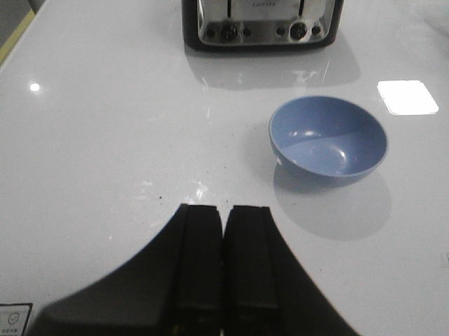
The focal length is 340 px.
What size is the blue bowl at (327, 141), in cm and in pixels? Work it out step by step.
Physical size ≈ 13.1 cm
Opposite edges: (269, 122), (382, 158)
Size in the image = √((382 − 269)² + (158 − 122)²) = 119 px
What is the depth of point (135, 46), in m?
0.626
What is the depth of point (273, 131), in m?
0.421
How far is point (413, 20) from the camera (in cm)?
68.2
